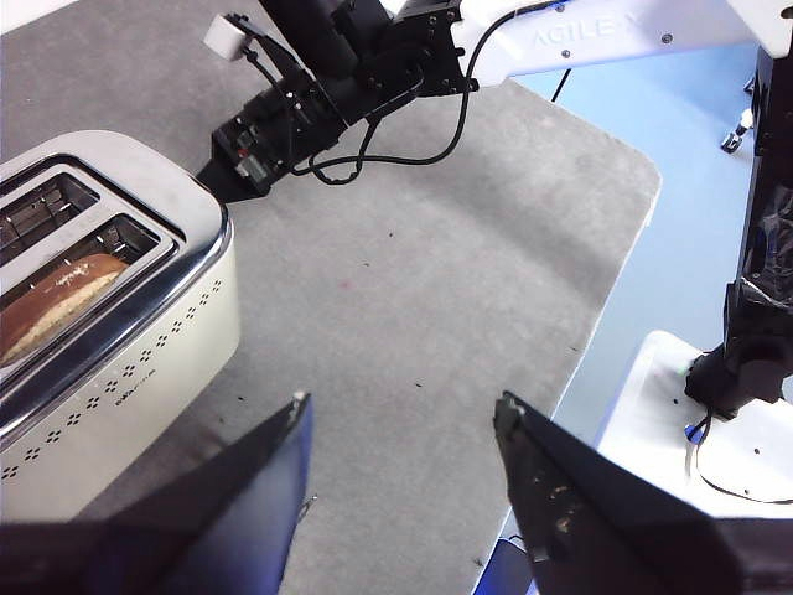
Looking at the image, does the toaster seen at (x=105, y=311) sit to the right of the end effector?
No.
How far away from the viewer does the toaster seen at (x=105, y=311) sit in cm? Tell me briefly.
Maybe 33.3 centimetres.
